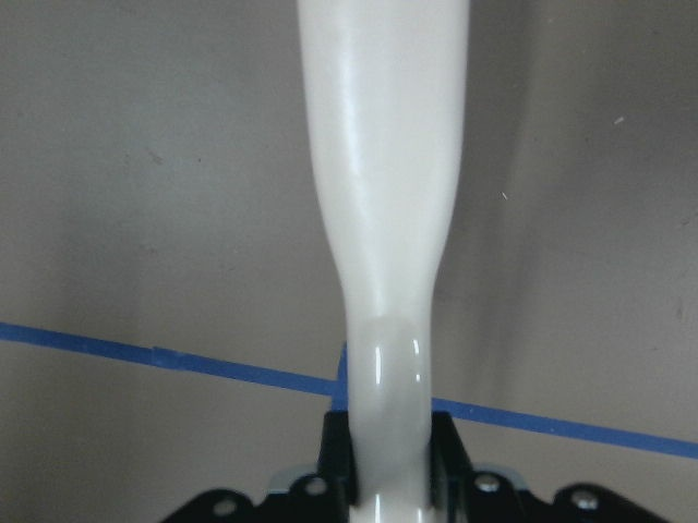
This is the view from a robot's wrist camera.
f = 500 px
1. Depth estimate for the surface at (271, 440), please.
274 mm.
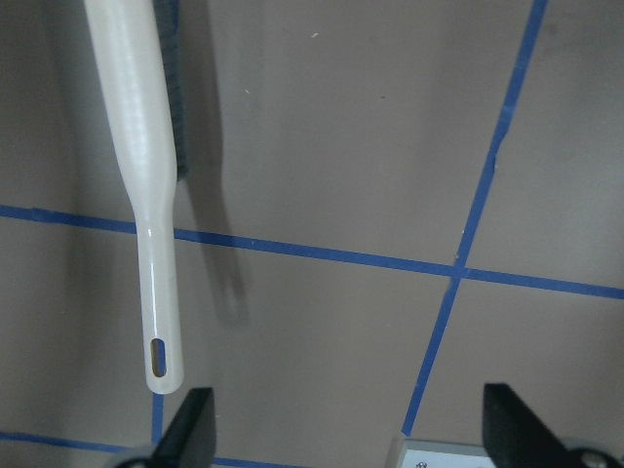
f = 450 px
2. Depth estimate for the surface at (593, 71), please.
319 mm.
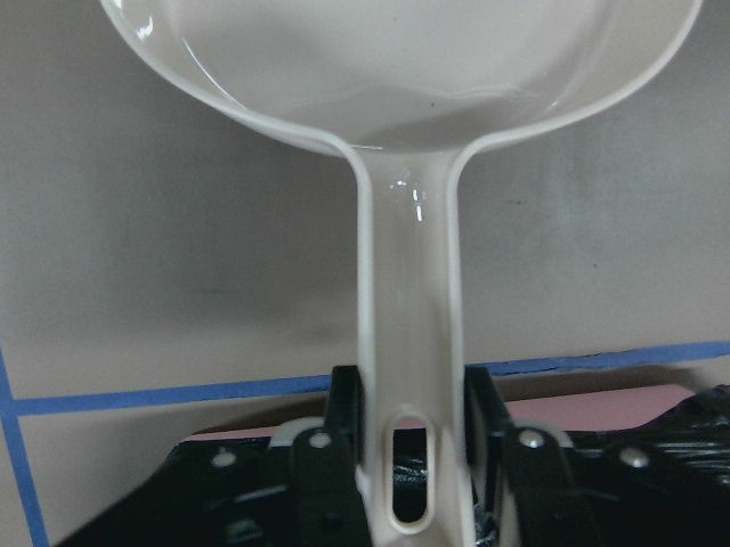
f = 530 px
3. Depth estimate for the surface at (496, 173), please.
277 mm.
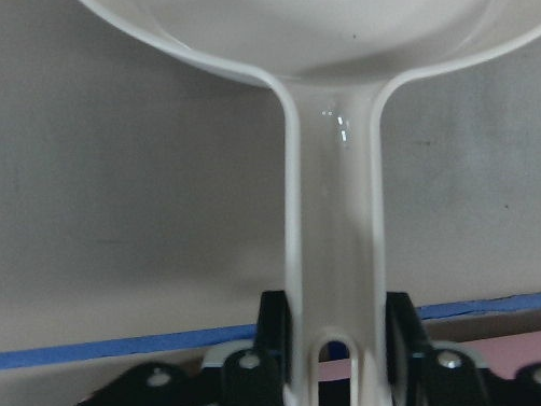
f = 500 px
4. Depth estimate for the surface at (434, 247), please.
255 mm.
